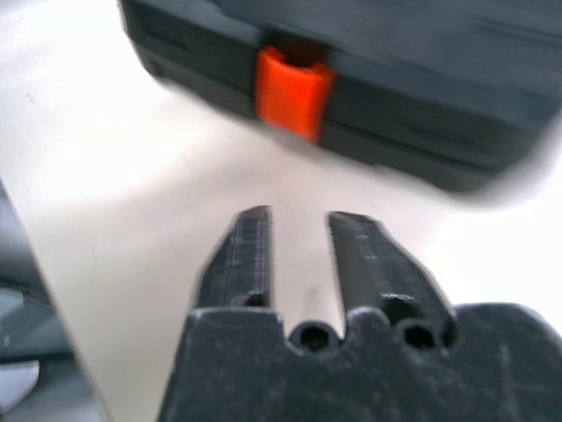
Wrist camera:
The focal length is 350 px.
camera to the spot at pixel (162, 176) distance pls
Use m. Estimated at 0.184 m.
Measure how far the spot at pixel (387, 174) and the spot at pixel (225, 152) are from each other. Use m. Estimated: 0.086 m.
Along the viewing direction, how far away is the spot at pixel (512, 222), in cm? Approximately 16.2 cm.
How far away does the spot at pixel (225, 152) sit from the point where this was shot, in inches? Around 7.4 in.
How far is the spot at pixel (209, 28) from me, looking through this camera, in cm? Maybe 15.6 cm.
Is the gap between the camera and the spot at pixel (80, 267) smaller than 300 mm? Yes
